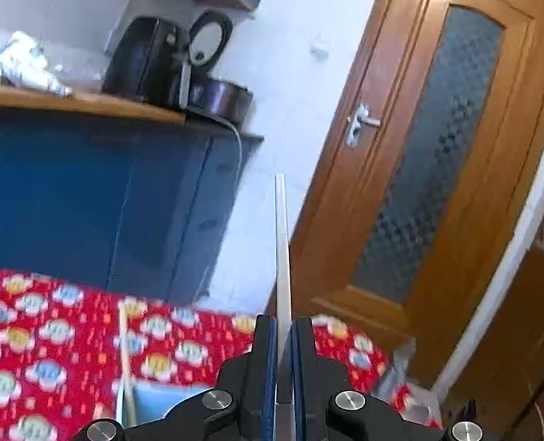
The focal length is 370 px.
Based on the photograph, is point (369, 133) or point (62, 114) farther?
point (369, 133)

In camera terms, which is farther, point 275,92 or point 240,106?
point 275,92

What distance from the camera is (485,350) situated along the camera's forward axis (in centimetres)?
122.5

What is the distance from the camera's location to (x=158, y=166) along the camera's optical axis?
0.970 m

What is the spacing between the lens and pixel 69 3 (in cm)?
91.6

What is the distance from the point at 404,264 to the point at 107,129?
1219 millimetres

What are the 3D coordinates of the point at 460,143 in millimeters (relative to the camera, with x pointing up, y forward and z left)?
(310, 1320, -742)

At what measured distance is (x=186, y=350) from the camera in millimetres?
410

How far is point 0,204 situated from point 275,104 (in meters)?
1.203

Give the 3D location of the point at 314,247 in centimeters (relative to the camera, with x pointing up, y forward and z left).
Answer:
(-11.2, 153.7, -17.6)

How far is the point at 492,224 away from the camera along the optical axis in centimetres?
132.3

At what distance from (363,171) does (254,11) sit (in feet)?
2.830

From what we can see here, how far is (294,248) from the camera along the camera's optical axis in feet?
5.114

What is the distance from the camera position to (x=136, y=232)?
0.991m

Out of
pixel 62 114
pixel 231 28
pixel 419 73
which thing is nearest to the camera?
pixel 62 114

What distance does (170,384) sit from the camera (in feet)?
1.140

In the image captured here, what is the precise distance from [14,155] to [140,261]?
1.986 feet

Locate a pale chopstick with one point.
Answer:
(282,250)
